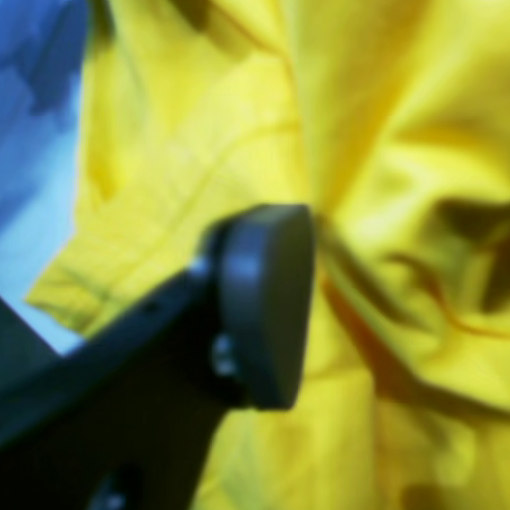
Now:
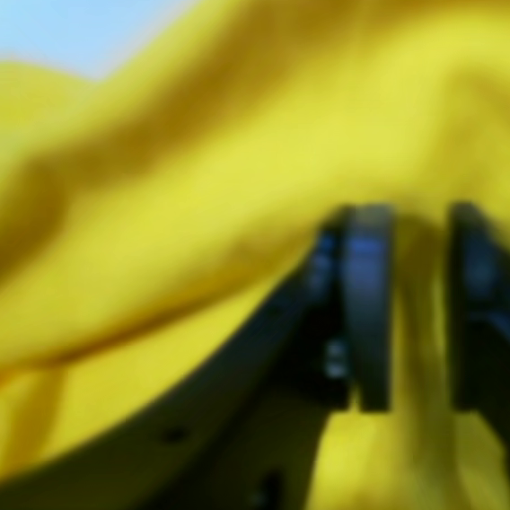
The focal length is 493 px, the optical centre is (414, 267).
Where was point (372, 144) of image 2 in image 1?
out of view
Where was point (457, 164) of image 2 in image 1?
out of view
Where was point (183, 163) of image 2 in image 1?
out of view
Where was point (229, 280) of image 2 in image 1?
out of view
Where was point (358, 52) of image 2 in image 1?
out of view
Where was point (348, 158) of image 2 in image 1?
out of view
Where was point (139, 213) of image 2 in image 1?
out of view
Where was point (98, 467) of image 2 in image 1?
on the gripper
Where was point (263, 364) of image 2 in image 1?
on the gripper
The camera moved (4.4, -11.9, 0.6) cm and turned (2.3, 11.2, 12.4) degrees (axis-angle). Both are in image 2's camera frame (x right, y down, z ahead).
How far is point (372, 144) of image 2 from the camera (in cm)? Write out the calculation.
In image 1: out of view, so can't triangulate
Estimated depth ≈ 12.8 cm
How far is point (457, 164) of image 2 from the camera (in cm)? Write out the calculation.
In image 1: out of view, so can't triangulate
Estimated depth ≈ 12.4 cm
